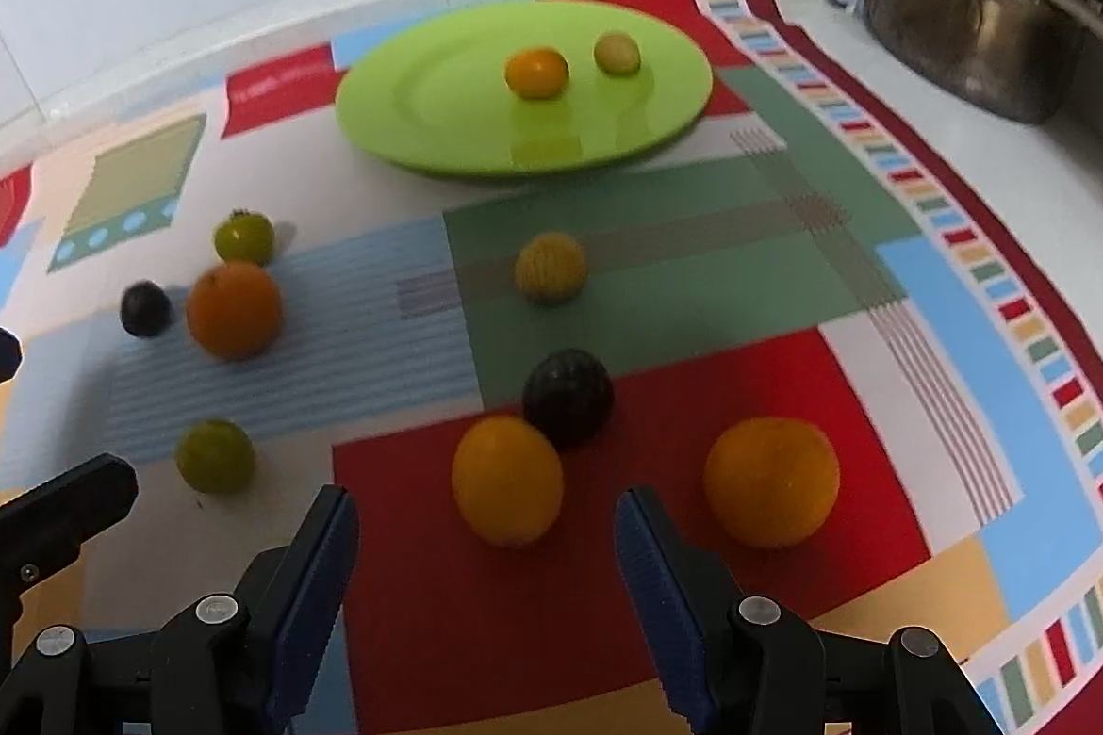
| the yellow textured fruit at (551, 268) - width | 0.03 m |
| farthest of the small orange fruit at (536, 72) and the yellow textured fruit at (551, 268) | the small orange fruit |
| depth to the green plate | 0.32 m |
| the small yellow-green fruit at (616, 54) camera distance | 0.31 m |
